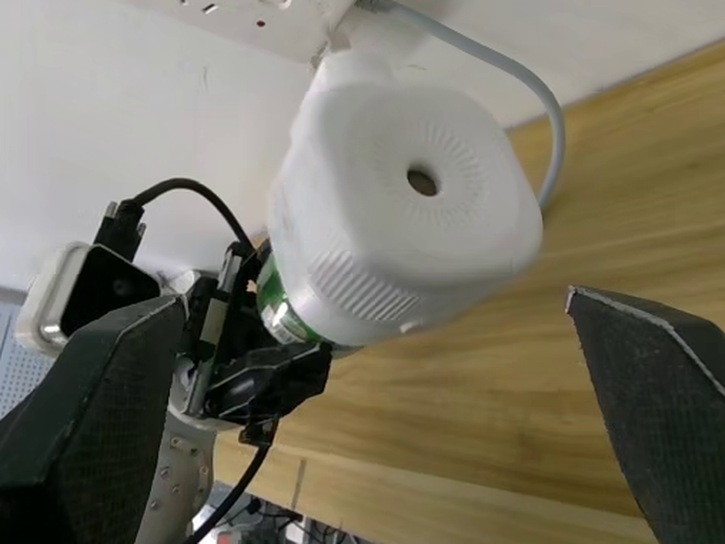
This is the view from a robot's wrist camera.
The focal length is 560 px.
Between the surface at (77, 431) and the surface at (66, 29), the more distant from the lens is the surface at (66, 29).
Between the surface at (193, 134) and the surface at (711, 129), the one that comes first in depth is the surface at (711, 129).
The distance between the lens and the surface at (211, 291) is 227 mm.
